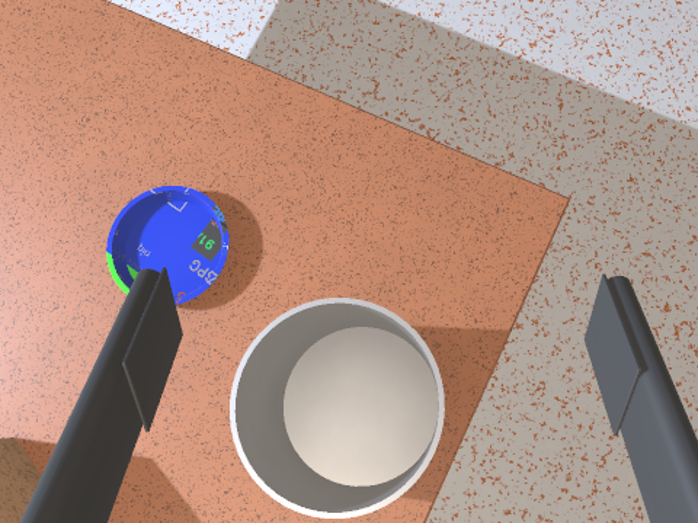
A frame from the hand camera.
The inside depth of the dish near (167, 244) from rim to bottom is 13 mm.
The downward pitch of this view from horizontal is 76°.
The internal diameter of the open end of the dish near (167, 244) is 95 mm.
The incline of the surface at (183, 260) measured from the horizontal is 0°.
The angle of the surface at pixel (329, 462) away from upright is 90°.
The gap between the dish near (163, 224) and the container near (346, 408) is 91 mm.
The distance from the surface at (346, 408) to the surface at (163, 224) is 224 mm.
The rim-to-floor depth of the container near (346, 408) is 130 mm.
